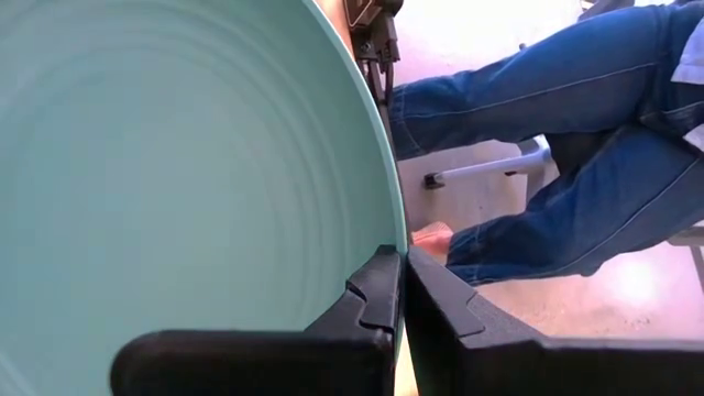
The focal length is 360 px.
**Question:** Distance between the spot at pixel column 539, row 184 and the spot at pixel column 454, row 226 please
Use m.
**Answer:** about 0.285 m

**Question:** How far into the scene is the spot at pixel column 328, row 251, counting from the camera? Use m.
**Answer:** about 0.129 m

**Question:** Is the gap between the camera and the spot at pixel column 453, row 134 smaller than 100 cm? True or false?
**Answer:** true

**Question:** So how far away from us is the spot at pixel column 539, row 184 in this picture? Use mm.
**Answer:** about 1055 mm

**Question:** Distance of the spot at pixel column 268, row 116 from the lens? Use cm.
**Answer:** about 12.8 cm

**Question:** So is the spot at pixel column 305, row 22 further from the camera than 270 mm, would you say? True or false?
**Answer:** false

